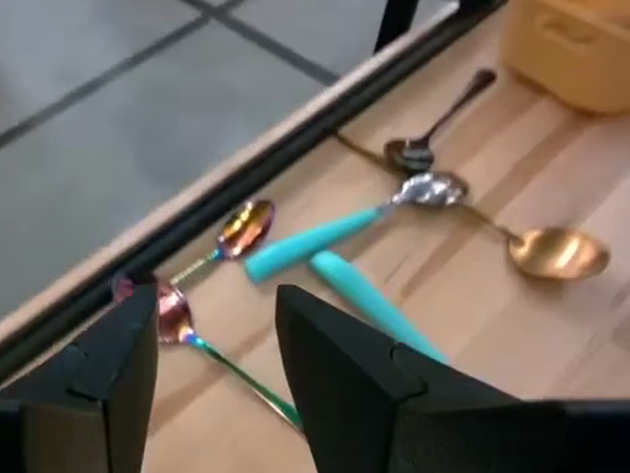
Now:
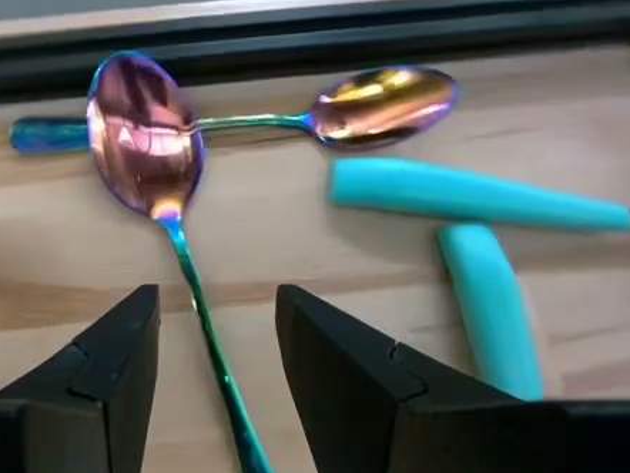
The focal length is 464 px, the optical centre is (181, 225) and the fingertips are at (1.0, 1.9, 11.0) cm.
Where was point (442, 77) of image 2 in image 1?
[262, 202]
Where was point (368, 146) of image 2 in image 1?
[253, 247]
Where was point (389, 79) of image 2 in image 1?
[241, 214]
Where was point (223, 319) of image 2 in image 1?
[244, 364]
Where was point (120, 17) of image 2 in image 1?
[109, 255]
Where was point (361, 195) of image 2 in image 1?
[265, 271]
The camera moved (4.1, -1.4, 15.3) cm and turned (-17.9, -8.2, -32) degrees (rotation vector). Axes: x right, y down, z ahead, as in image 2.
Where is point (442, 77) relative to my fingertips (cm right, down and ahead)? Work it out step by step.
Match in image 1: (262, 202)
Lens distortion: small
Without the rotation = (262, 202) rotated by (17.9, 8.2, 32) degrees = (377, 125)
Shift in x = 377 - 442 = -65 px
Pixels from centre = 377 - 181 = 196 px
Depth = (focal length * move right - pixels from centre * move ahead) / shift = (464 * 4.1 - 196 * 15.3) / (-65) = (1902.4 - 2998.8) / (-65) = -1096.4 / (-65) = 16.9 cm
Right of the camera = (x - centre x) * depth / focal length = (442 - 181) * 16.9 / 464 = 9.5 cm
Down from the camera = (y - centre y) * depth / focal length = (77 - 225) * 16.9 / 464 = -5.4 cm
From the fingertips = (right, down, depth) - fingertips = (9.5, -5.4, 16.9) - (1.0, 1.9, 11.0) = (8.5, -7.3, 5.9) cm
Is that point where the fingertips would close? no
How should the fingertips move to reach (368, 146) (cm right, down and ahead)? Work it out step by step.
Match in image 1: (253, 247)
Lens distortion: small
Without the rotation = (253, 247) rotated by (17.9, 8.2, 32) degrees = (339, 162)
Shift in x = 339 - 368 = -29 px
Pixels from centre = 339 - 181 = 158 px
Depth = (focal length * move right - pixels from centre * move ahead) / shift = (464 * 4.1 - 158 * 15.3) / (-29) = (1902.4 - 2417.4) / (-29) = -515 / (-29) = 17.8 cm
Right of the camera = (x - centre x) * depth / focal length = (368 - 181) * 17.8 / 464 = 7.2 cm
Down from the camera = (y - centre y) * depth / focal length = (146 - 225) * 17.8 / 464 = -3.0 cm
From the fingertips = (right, down, depth) - fingertips = (7.2, -3.0, 17.8) - (1.0, 1.9, 11.0) = (6.2, -4.9, 6.8) cm
Is that point where the fingertips would close? no
